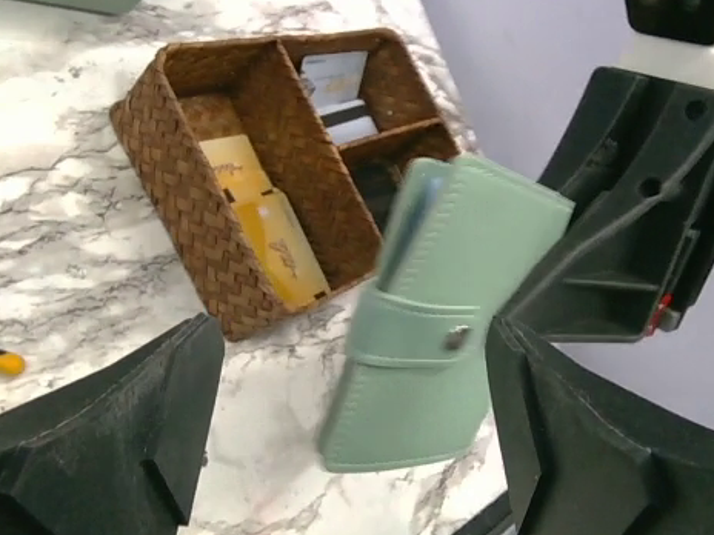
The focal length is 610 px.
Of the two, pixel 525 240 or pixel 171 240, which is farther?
pixel 171 240

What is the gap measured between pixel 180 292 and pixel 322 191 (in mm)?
129

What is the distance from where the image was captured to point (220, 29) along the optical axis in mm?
520

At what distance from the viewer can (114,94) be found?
1.422ft

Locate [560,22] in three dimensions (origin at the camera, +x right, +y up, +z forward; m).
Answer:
(0.230, 0.277, 0.664)

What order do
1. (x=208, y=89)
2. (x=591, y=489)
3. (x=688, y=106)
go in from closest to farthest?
(x=591, y=489) < (x=688, y=106) < (x=208, y=89)

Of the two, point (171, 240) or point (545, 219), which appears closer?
point (545, 219)

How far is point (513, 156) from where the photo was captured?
72.9cm

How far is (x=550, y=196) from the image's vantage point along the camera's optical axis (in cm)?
19.9

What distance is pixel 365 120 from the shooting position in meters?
0.59

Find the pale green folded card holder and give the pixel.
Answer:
(430,328)

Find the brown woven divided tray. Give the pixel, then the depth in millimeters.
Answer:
(199,211), 388 millimeters

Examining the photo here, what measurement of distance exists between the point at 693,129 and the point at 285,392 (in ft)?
1.06

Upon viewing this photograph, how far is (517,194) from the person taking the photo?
0.18m

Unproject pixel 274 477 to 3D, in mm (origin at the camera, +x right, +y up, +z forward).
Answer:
(-56, -144, 417)

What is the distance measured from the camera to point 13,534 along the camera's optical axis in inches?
2.65

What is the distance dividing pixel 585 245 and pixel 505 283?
3.7cm

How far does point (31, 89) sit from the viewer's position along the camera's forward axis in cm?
39.6

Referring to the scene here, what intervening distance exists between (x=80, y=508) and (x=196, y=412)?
49 mm
